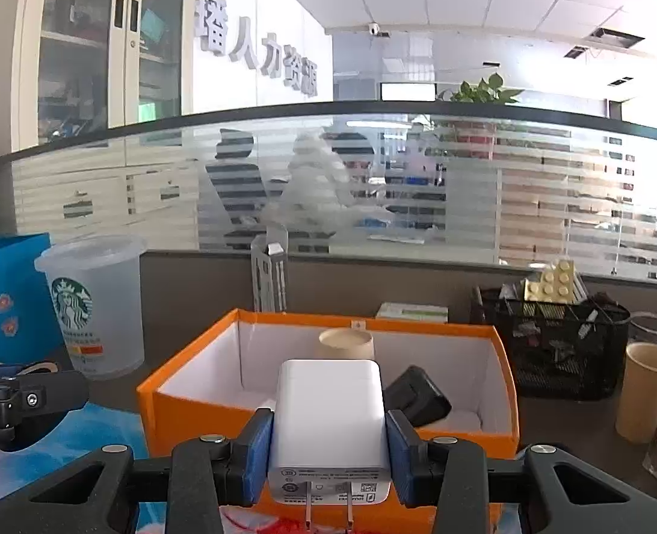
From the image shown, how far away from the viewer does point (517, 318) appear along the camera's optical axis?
48.6 cm

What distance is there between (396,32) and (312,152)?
189.91 inches

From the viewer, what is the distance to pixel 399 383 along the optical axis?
0.378 m

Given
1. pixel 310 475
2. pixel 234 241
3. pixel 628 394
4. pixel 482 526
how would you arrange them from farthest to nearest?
pixel 234 241 > pixel 628 394 > pixel 310 475 > pixel 482 526

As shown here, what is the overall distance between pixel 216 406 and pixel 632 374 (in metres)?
0.403

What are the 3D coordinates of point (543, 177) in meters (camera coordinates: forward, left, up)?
(0.539, -0.282, 0.123)

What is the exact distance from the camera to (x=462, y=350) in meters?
0.445

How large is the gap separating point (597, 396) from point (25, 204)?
1071 millimetres

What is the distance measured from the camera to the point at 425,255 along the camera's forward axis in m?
0.606

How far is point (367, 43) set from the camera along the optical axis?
15.571ft

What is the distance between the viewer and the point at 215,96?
2552mm

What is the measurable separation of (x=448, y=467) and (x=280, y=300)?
526 millimetres

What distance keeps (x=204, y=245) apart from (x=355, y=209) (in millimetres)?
249

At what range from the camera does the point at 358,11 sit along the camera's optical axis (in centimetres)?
406.6

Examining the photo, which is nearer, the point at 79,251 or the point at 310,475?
the point at 310,475

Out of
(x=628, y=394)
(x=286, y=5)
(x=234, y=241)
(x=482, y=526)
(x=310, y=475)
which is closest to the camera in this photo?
(x=482, y=526)

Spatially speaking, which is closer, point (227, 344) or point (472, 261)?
point (227, 344)

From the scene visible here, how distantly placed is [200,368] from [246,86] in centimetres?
288.1

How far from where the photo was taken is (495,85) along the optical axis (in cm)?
139.6

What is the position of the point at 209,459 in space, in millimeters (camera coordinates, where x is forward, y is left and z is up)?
(84, 25, -39)

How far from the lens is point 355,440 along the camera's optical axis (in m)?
0.116

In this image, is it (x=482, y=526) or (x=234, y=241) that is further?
(x=234, y=241)

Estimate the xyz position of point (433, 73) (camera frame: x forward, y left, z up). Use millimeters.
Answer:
(4754, -1196, 2244)
